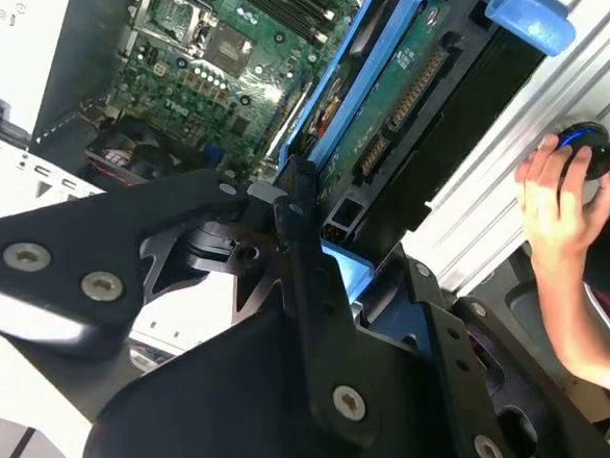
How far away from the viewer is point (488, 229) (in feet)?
1.809

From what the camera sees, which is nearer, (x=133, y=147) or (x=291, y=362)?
(x=291, y=362)

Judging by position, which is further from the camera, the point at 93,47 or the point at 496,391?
the point at 93,47

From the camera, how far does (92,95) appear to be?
404 mm

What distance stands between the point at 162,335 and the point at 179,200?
641 mm

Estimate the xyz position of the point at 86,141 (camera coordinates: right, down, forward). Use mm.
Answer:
(-197, -79, 371)

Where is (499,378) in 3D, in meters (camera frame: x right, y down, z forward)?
(0.050, 0.038, 0.105)

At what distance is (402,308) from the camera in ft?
0.369

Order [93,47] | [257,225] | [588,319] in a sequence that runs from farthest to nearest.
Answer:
[588,319] > [93,47] > [257,225]

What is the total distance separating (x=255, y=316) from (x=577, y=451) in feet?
0.228

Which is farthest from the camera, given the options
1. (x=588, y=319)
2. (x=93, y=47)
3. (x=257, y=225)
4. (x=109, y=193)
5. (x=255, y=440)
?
(x=588, y=319)

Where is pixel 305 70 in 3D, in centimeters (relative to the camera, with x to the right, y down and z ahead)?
(0.1, -16.5, 42.6)

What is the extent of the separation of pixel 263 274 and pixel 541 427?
0.072m

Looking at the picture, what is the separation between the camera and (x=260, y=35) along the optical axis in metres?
0.409

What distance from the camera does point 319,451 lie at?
0.061 metres

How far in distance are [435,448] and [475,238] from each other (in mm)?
533

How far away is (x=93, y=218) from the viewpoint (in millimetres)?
79

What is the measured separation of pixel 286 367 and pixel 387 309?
5.6 centimetres

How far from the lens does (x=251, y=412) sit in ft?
0.209

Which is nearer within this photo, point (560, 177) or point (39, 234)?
point (39, 234)

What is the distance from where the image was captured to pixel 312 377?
2.56 inches

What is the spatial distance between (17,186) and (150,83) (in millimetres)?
251

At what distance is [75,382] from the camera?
62 mm
